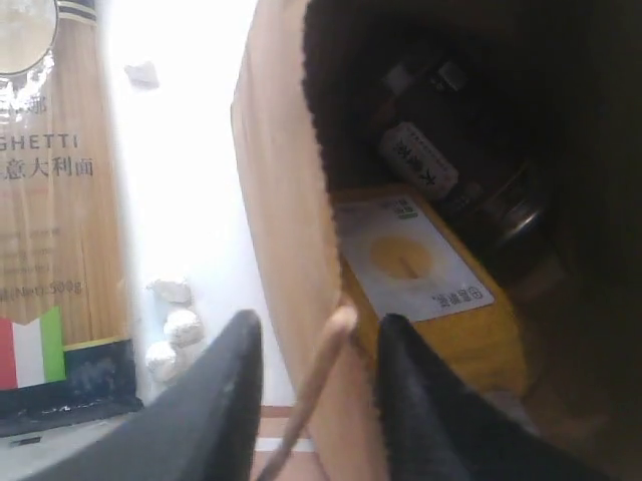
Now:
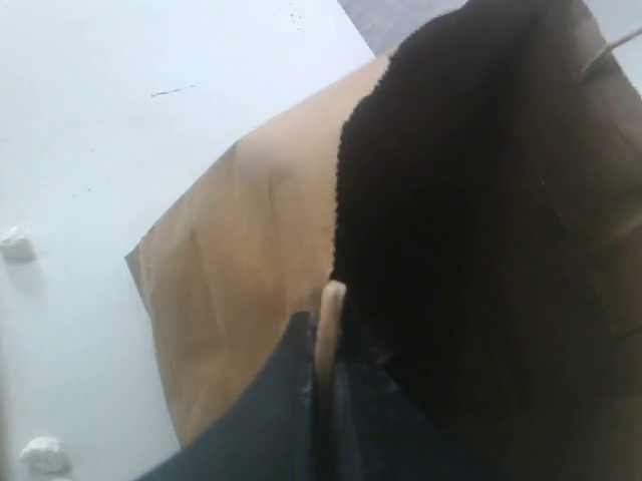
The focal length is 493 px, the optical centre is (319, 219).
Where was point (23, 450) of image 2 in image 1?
[151, 278]
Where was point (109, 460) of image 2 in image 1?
[234, 297]
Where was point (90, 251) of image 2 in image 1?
[217, 82]
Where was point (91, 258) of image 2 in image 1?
[218, 90]
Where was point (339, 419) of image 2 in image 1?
on the gripper
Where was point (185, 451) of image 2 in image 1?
on the gripper
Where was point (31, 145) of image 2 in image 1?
out of view
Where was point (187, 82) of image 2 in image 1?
out of view
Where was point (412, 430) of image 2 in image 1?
on the gripper
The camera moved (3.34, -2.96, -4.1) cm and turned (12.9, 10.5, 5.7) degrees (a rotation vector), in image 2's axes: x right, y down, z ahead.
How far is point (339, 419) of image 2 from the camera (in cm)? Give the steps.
Same point in image 1: it moves with the camera, so can't triangulate
Depth by eye ~ 7.9 cm
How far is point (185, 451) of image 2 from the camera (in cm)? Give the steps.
Same point in image 1: it moves with the camera, so can't triangulate
Depth by eye ~ 6.5 cm
